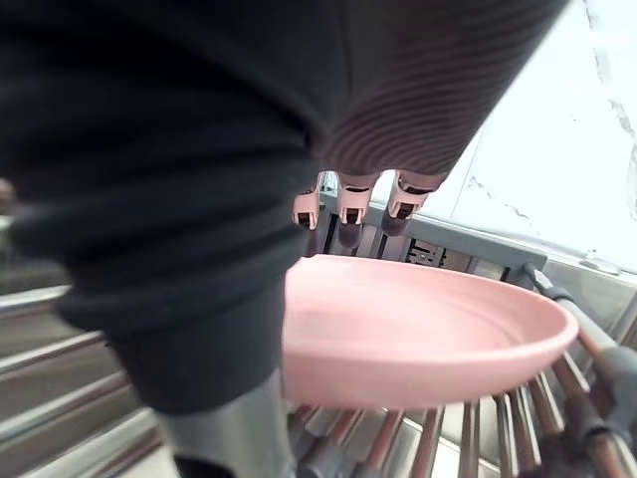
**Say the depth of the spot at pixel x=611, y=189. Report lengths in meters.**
0.323 m

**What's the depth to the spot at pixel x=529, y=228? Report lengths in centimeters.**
36.5 cm

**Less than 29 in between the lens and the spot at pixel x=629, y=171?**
yes

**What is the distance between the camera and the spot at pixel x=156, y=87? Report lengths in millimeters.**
39 mm

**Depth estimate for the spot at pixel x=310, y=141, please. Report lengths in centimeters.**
6.1 cm

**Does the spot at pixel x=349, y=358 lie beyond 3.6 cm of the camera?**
yes

